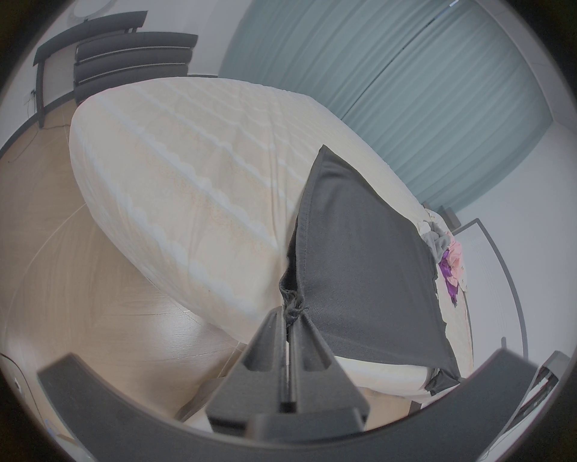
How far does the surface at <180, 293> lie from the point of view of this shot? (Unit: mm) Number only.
155

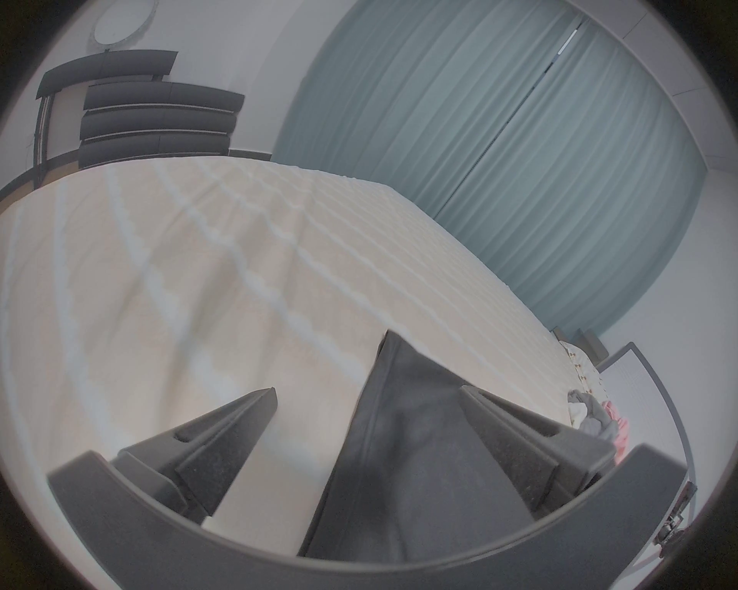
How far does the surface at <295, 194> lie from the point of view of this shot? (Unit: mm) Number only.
337

